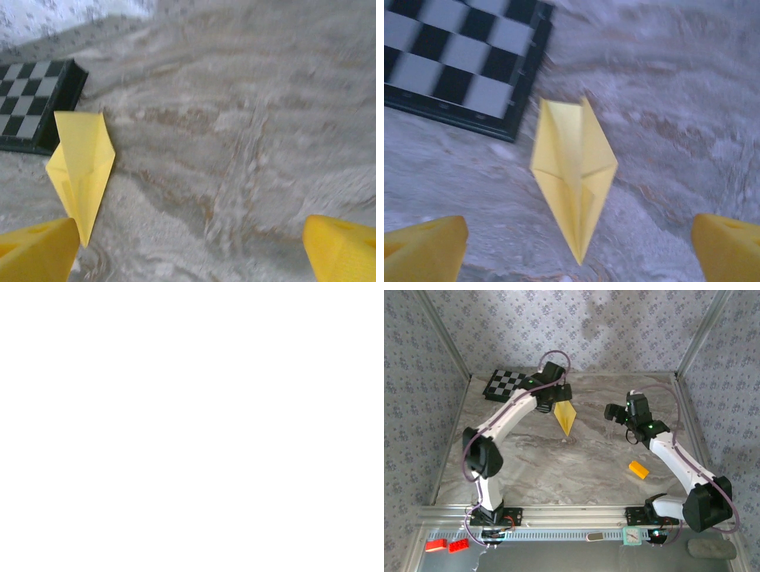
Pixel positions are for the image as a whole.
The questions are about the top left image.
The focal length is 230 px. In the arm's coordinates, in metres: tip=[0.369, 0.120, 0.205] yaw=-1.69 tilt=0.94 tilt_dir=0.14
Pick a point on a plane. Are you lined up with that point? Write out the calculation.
Plane: at (82, 171)
Spot straight below the gripper: (247, 242)
Error right in the picture ≈ -0.224 m
Error up in the picture ≈ 0.103 m
Picture right, in the arm's axes = (cos(yaw), sin(yaw)) = (cos(-1.69), sin(-1.69)) = (-0.119, -0.993)
Picture up, in the arm's axes = (-sin(yaw), cos(yaw)) = (0.993, -0.119)
Move = error right * picture right + error up * picture up = -0.224 * (-0.119, -0.993) + 0.103 * (0.993, -0.119) = (0.129, 0.210) m
Goal = tip + move = (0.369, 0.120) + (0.129, 0.210) = (0.498, 0.330) m
Length of the move = sqrt(0.129^2 + 0.210^2) = 0.246 m
Lined up (within 0.02 m)? 0.246 >= 0.02, so no
